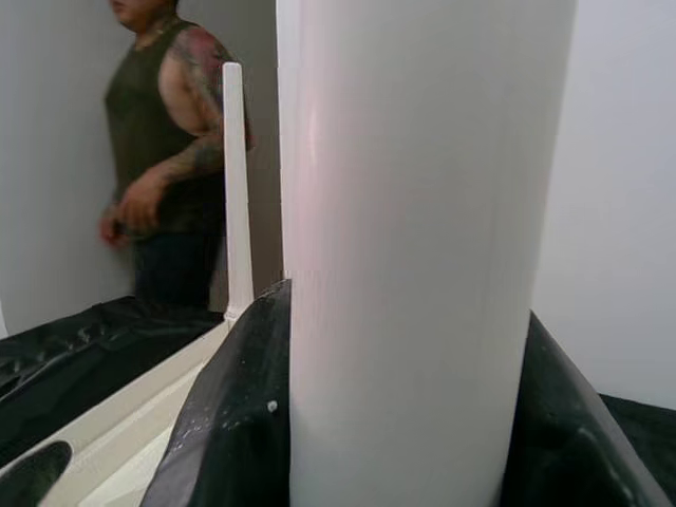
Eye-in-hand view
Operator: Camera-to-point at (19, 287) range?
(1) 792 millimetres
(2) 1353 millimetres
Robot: 1
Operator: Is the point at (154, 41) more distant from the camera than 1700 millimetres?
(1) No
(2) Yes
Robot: 1
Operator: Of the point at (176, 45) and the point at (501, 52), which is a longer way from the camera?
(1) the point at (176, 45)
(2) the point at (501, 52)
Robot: 1
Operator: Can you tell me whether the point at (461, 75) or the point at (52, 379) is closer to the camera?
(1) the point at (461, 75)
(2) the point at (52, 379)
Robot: 1
